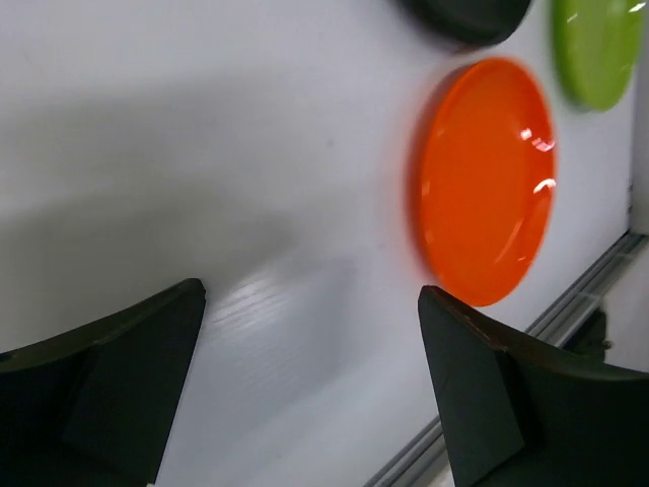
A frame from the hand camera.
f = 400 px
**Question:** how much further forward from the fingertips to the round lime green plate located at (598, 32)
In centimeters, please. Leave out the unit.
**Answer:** 27.3

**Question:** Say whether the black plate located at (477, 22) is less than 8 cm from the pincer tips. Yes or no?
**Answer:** no

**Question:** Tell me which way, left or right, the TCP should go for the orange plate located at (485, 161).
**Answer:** right

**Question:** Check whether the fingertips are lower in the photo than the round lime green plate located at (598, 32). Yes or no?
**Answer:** yes

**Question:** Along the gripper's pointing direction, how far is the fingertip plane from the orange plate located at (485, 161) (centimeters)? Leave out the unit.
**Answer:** 12.2

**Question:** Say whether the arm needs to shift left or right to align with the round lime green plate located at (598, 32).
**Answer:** right

